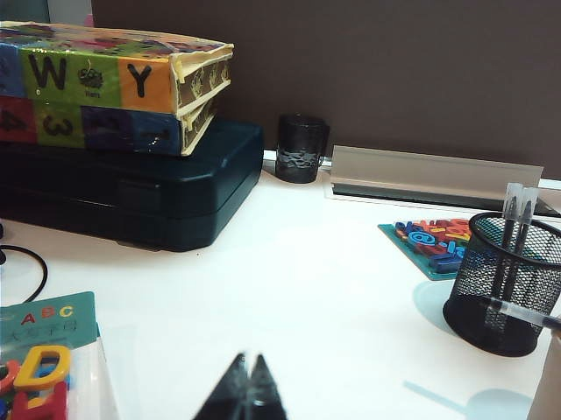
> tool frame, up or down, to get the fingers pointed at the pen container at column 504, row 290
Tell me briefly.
You'd move down.
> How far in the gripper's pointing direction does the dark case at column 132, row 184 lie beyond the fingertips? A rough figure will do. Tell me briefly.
About 12 inches.
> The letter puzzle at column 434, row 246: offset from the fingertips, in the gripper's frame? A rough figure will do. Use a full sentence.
The gripper should go 7 inches right, 8 inches down and 13 inches forward.
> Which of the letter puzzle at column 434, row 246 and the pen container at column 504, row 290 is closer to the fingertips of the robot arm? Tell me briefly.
Pretty sure it's the pen container.
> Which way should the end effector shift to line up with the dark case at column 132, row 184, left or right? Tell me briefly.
Going by the photo, left.
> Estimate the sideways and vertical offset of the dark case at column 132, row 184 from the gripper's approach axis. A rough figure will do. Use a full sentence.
It's 6 inches left and 4 inches down in the gripper's frame.
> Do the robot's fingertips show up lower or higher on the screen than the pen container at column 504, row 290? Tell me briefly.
The robot's fingertips are lower in the image.
